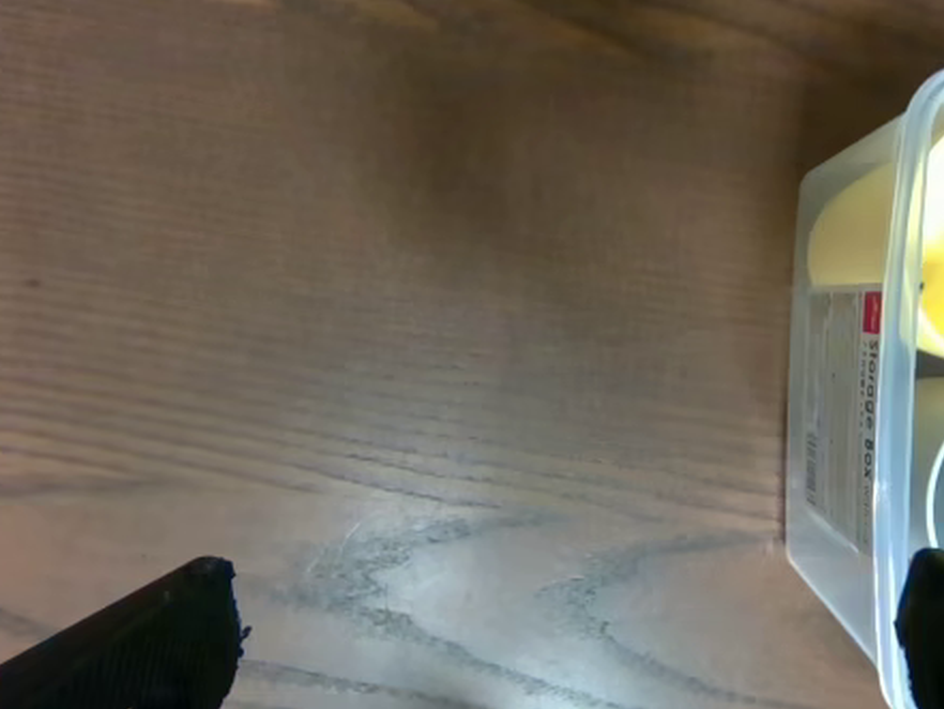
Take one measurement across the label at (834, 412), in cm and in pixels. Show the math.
Real size ≈ 7.8 cm
Edge pixels: (830, 524), (840, 293)
Apparent size = √((840 - 830)² + (524 - 293)²) = 231 px
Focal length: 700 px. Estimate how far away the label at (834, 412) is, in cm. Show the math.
Depth = focal length × real size / apparent size = 700 × 7.8 / 231 = 23.6 cm
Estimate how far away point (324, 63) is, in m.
0.257
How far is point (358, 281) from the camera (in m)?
0.264
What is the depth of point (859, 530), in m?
0.203
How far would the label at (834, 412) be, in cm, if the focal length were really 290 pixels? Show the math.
Depth = focal length × real size / apparent size = 290 × 7.8 / 231 = 9.8 cm
